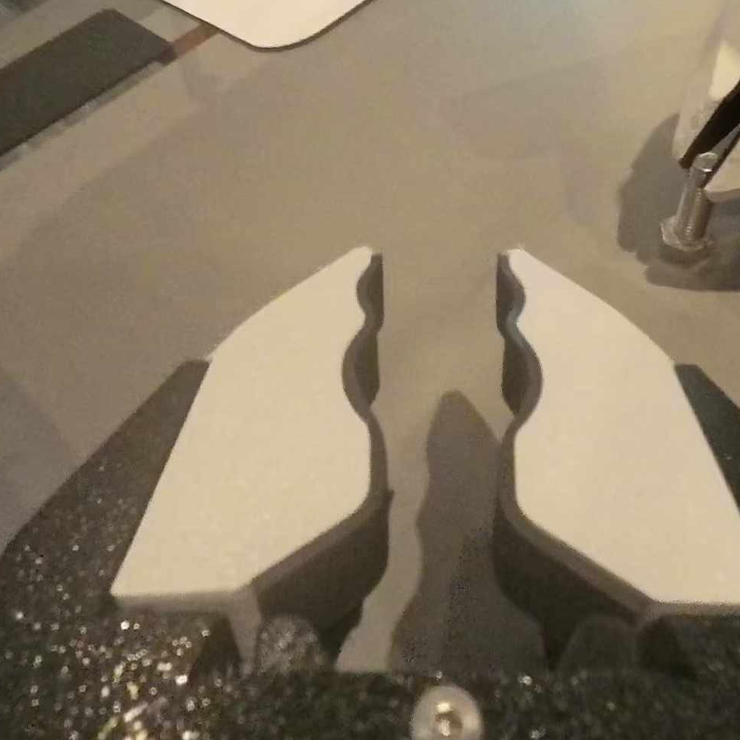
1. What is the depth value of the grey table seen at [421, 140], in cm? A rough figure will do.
About 25 cm.
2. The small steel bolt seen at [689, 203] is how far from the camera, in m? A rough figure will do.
About 0.17 m.
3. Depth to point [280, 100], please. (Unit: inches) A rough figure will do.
About 12 in.
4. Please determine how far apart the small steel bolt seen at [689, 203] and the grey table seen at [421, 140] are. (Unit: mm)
About 122 mm.
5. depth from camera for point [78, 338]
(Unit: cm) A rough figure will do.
About 25 cm.
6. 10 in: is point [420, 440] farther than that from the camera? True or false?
False.
